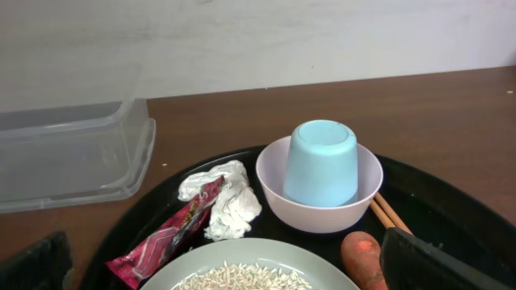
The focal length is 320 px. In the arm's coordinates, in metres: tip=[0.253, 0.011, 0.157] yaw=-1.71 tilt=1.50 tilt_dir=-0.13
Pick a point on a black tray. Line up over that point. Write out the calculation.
Black tray: at (451, 221)
Where the gripper would land: below the image
Offset right in the image ≈ 0.197 m
Offset up in the image ≈ 0.154 m
Image right, in the arm's axes = (cos(yaw), sin(yaw)) = (cos(-1.71), sin(-1.71)) = (-0.139, -0.990)
Image up, in the arm's axes = (-sin(yaw), cos(yaw)) = (0.990, -0.139)
Move = offset right · image right + offset up · image up = 0.197 · (-0.139, -0.990) + 0.154 · (0.990, -0.139) = (0.125, -0.216) m
Goal = tip + move = (0.253, 0.011) + (0.125, -0.216) = (0.378, -0.205) m
Distance to move = √(0.125² + (-0.216)²) = 0.250 m
Lined up before moving (within 0.02 m)? 0.250 ≥ 0.02, so no
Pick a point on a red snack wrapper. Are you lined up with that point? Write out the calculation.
Red snack wrapper: at (133, 266)
Where the gripper would land: below the image
Offset right in the image ≈ -0.098 m
Offset up in the image ≈ 0.118 m
Image right, in the arm's axes = (cos(yaw), sin(yaw)) = (cos(-1.71), sin(-1.71)) = (-0.139, -0.990)
Image up, in the arm's axes = (-sin(yaw), cos(yaw)) = (0.990, -0.139)
Move = offset right · image right + offset up · image up = -0.098 · (-0.139, -0.990) + 0.118 · (0.990, -0.139) = (0.130, 0.081) m
Goal = tip + move = (0.253, 0.011) + (0.130, 0.081) = (0.383, 0.092) m
Distance to move = √(0.130² + 0.081²) = 0.153 m
Lined up (within 0.02 m)? 0.153 ≥ 0.02, so no
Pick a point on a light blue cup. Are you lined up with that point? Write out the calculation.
Light blue cup: at (320, 183)
Where the gripper would land: below the image
Offset right in the image ≈ 0.071 m
Offset up in the image ≈ 0.156 m
Image right, in the arm's axes = (cos(yaw), sin(yaw)) = (cos(-1.71), sin(-1.71)) = (-0.139, -0.990)
Image up, in the arm's axes = (-sin(yaw), cos(yaw)) = (0.990, -0.139)
Move = offset right · image right + offset up · image up = 0.071 · (-0.139, -0.990) + 0.156 · (0.990, -0.139) = (0.145, -0.092) m
Goal = tip + move = (0.253, 0.011) + (0.145, -0.092) = (0.398, -0.081) m
Distance to move = √(0.145² + (-0.092)²) = 0.172 m
Lined up (within 0.02 m)? 0.172 ≥ 0.02, so no
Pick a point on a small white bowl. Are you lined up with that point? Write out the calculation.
Small white bowl: at (318, 220)
Where the gripper would land: below the image
Offset right in the image ≈ 0.067 m
Offset up in the image ≈ 0.141 m
Image right, in the arm's axes = (cos(yaw), sin(yaw)) = (cos(-1.71), sin(-1.71)) = (-0.139, -0.990)
Image up, in the arm's axes = (-sin(yaw), cos(yaw)) = (0.990, -0.139)
Move = offset right · image right + offset up · image up = 0.067 · (-0.139, -0.990) + 0.141 · (0.990, -0.139) = (0.130, -0.086) m
Goal = tip + move = (0.253, 0.011) + (0.130, -0.086) = (0.383, -0.075) m
Distance to move = √(0.130² + (-0.086)²) = 0.156 m
Lined up (within 0.02 m)? 0.156 ≥ 0.02, so no
